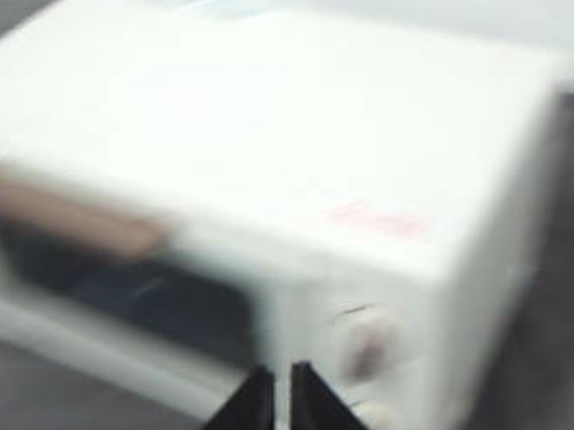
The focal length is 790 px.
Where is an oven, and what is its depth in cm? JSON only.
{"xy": [247, 222], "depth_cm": 38.7}
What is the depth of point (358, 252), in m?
0.36
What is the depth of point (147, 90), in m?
0.48
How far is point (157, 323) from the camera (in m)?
0.49
